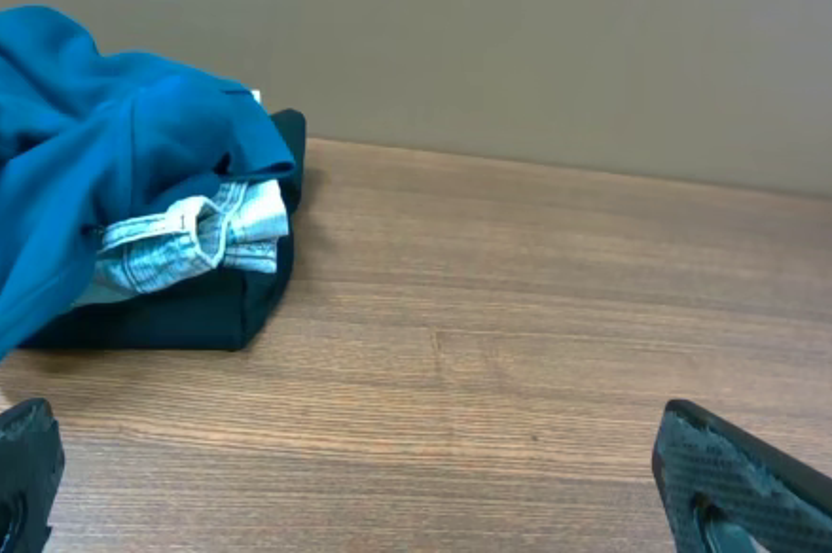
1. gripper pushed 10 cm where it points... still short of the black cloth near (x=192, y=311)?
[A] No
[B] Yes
B
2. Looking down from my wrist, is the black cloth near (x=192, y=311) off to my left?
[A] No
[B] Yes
B
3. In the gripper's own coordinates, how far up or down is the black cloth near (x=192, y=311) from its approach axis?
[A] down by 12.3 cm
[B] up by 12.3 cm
A
